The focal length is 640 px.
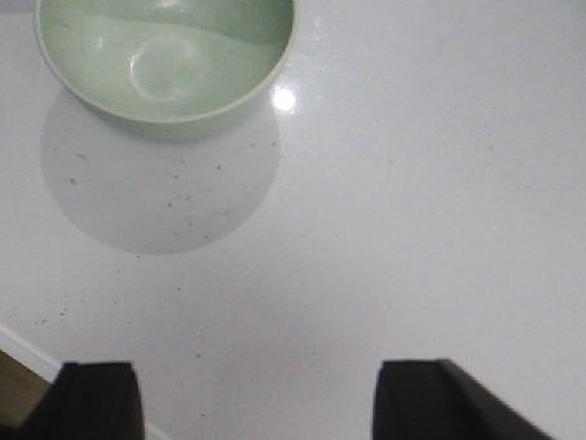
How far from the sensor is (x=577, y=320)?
347 millimetres

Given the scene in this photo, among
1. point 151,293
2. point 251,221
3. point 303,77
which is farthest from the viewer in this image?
point 303,77

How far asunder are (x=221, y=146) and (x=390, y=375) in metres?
0.271

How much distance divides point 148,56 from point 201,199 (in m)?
0.101

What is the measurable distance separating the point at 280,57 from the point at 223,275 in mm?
116

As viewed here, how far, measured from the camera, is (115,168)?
352mm

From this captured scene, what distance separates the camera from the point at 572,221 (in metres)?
0.368

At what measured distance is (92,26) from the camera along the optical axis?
0.359m

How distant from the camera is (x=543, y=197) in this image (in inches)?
14.66

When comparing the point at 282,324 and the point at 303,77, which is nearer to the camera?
the point at 282,324

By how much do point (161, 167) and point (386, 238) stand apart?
0.131 metres

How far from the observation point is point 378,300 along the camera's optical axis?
0.339 meters

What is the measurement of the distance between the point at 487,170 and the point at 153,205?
0.190 metres

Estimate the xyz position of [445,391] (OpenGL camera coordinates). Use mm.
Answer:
(24, -27, -103)

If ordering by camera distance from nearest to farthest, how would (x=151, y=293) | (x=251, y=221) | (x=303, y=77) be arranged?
(x=151, y=293) < (x=251, y=221) < (x=303, y=77)

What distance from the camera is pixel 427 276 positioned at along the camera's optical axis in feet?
1.139

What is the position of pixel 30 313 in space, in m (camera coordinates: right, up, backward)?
(-0.134, -0.048, -0.317)

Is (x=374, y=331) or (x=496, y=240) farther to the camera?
(x=496, y=240)

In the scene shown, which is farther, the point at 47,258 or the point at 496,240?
the point at 496,240

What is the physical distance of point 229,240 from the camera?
1.126 ft

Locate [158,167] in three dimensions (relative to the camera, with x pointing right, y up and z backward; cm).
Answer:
(-7.6, 3.0, -35.5)

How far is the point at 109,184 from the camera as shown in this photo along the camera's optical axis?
1.143 ft

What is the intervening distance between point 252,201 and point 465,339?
0.133 meters
